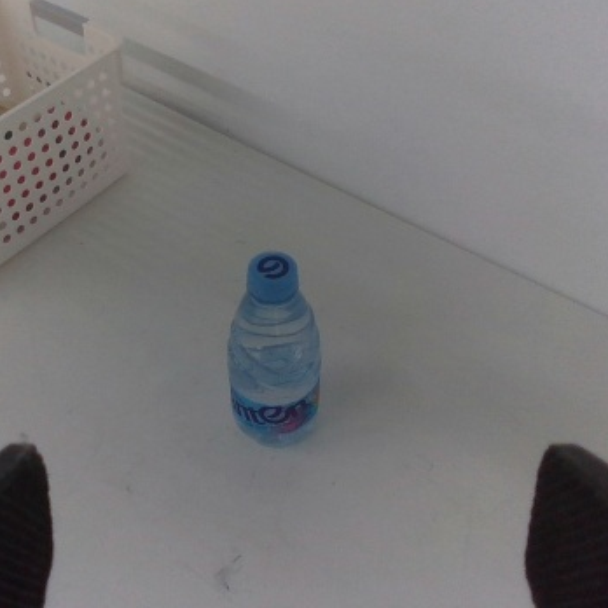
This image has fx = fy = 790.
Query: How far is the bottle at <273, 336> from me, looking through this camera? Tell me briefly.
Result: 50.3cm from the camera.
